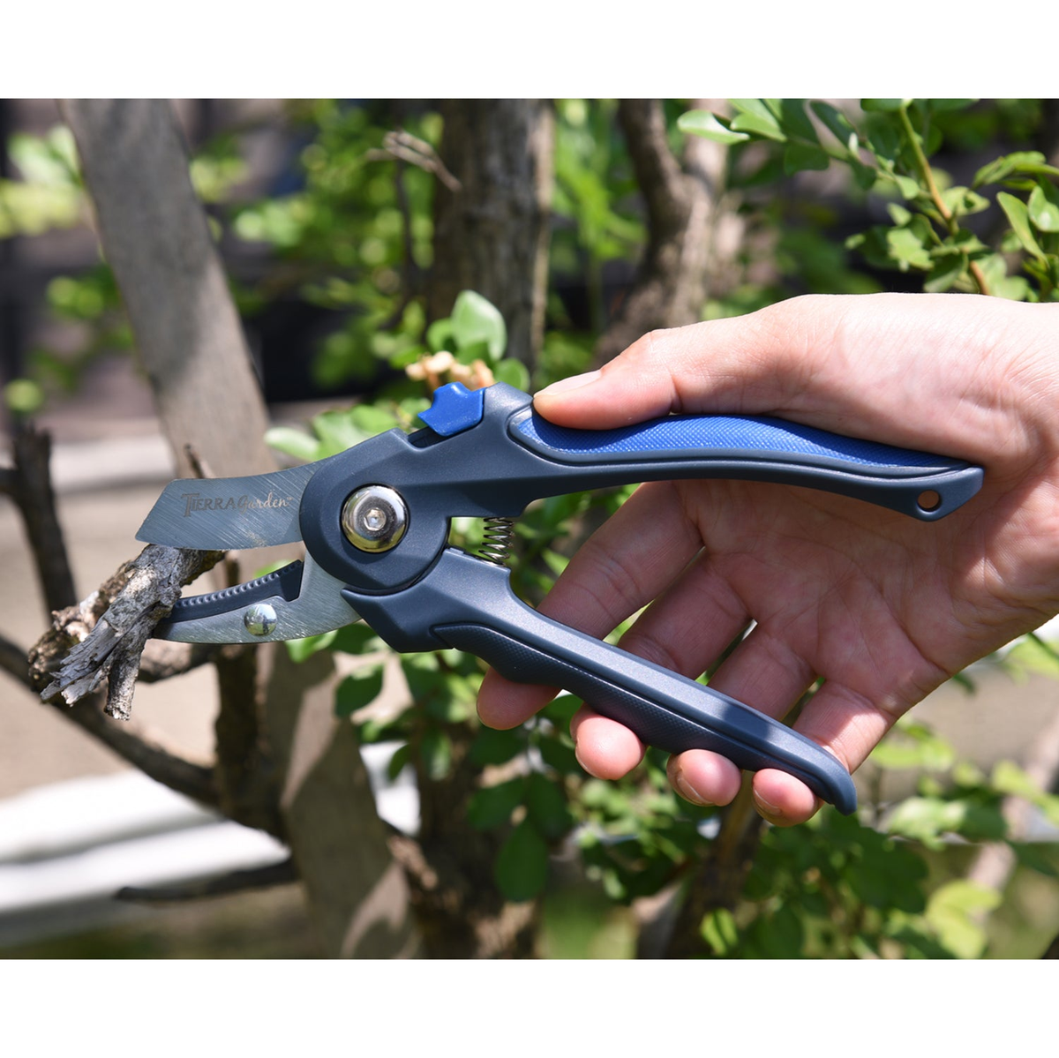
the gray handle at (592, 671) overall length - 132 mm
the textured blue grip at (720, 442) span - 103 mm
the silver bolt at (374, 518) real width - 16 mm
true width of the pruning shears - 67 mm
the pruning shears camera range - 363 mm
width (the lower handle grip at (663, 710)) - 18 mm
length of the pruning shears - 201 mm
